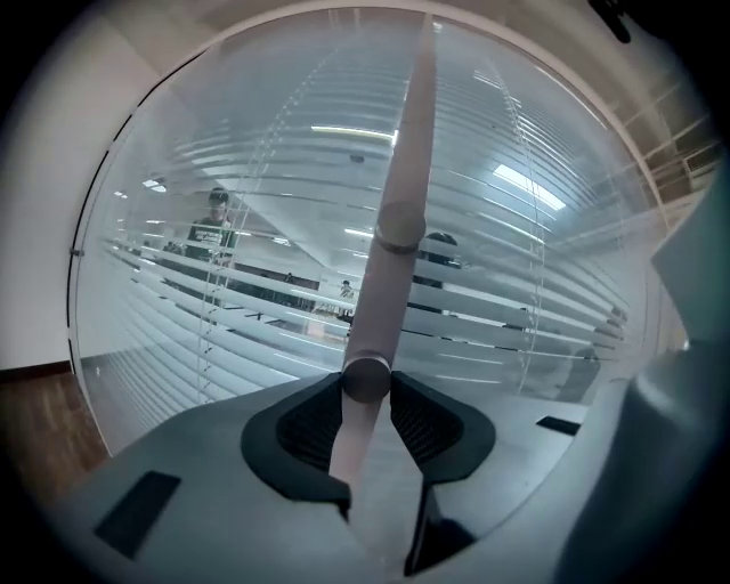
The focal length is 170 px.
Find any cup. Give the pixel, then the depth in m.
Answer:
The camera can't see the cup from here.
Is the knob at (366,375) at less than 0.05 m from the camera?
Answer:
No
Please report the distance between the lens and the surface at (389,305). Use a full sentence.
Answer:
The surface at (389,305) is at a depth of 0.109 m.
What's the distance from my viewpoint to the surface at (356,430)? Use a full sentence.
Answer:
The surface at (356,430) lies at roughly 0.103 m from the camera.
